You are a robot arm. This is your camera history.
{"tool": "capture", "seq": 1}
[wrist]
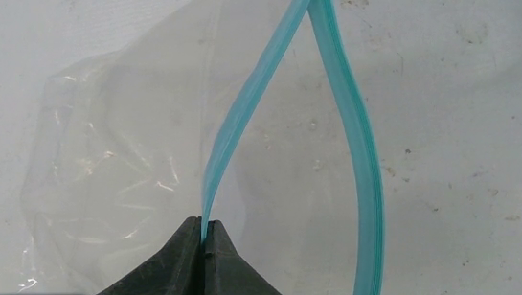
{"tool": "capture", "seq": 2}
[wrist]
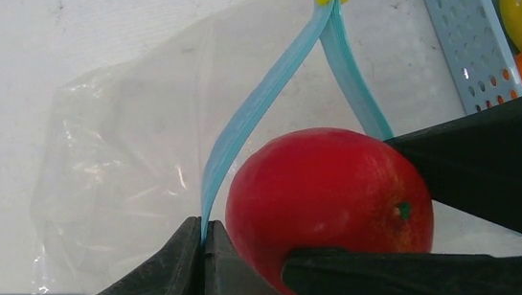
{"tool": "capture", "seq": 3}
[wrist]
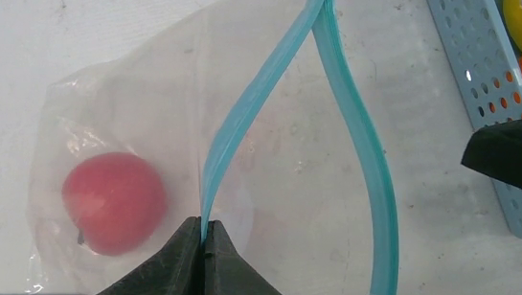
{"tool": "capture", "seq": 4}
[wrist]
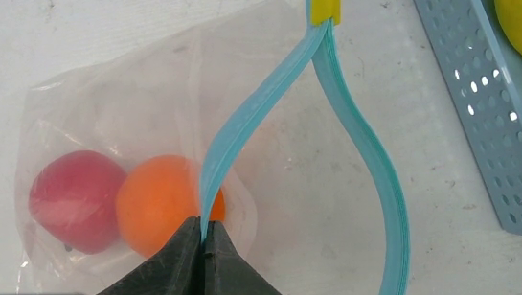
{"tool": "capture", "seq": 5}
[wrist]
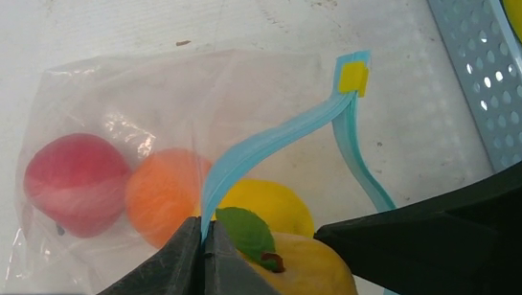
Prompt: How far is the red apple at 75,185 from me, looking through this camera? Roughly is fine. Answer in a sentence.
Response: Seen from the camera, the red apple at 75,185 lies at a depth of 267 millimeters.

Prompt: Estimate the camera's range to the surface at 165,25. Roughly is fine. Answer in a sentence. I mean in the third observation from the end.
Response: From the lens, the surface at 165,25 is about 366 millimeters away.

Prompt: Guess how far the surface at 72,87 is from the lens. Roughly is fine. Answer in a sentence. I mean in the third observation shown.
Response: Relative to the camera, the surface at 72,87 sits at a depth of 358 millimeters.

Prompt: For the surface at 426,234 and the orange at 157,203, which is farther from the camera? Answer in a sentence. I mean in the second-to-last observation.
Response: Comparing the surface at 426,234 with the orange at 157,203, the object at greater depth is the surface at 426,234.

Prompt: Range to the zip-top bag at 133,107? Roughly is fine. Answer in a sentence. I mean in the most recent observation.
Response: Seen from the camera, the zip-top bag at 133,107 lies at a depth of 348 millimeters.

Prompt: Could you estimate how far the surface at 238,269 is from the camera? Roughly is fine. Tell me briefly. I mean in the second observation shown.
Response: The camera depth at the surface at 238,269 is 93 millimeters.

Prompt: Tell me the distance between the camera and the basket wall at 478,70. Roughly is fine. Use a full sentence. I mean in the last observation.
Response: The camera's distance to the basket wall at 478,70 comes out to 318 millimeters.

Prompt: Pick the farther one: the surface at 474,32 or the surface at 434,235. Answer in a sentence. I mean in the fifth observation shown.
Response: When the surface at 474,32 and the surface at 434,235 are compared by camera distance, the farther is the surface at 474,32.

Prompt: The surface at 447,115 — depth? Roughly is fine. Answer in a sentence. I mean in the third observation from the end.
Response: The range from the camera to the surface at 447,115 is 361 millimeters.

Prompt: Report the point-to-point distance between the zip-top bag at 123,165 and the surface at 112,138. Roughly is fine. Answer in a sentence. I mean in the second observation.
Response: The estimated distance from the surface at 112,138 to the zip-top bag at 123,165 is 25 millimeters.

